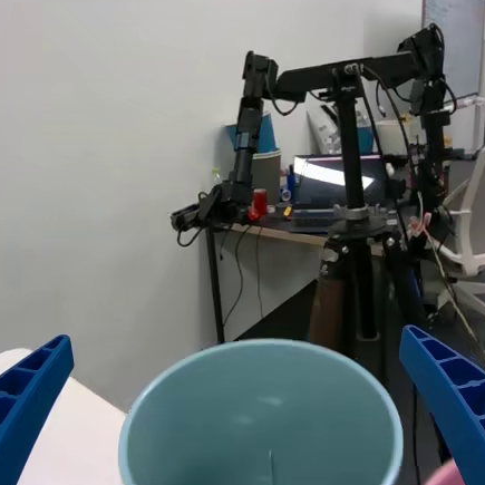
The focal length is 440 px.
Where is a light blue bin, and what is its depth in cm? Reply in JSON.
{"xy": [261, 449], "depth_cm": 34.2}
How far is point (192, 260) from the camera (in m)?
1.863
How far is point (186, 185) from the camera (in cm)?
179.2
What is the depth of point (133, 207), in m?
1.604
